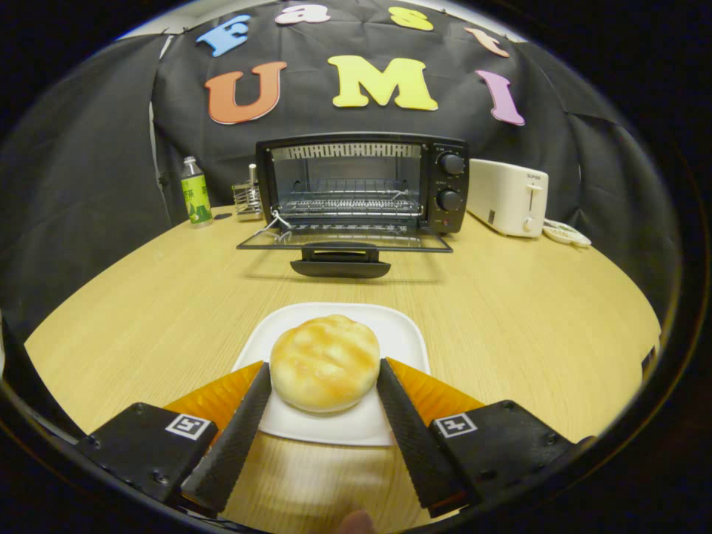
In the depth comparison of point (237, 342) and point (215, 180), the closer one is point (237, 342).
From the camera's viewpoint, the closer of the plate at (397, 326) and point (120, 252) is the plate at (397, 326).
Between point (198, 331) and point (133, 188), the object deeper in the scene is point (133, 188).
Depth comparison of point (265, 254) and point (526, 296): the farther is point (265, 254).
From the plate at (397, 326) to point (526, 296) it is 18.5cm.
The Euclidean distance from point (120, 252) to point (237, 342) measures 76.2cm.
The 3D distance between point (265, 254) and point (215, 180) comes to 55.8cm.
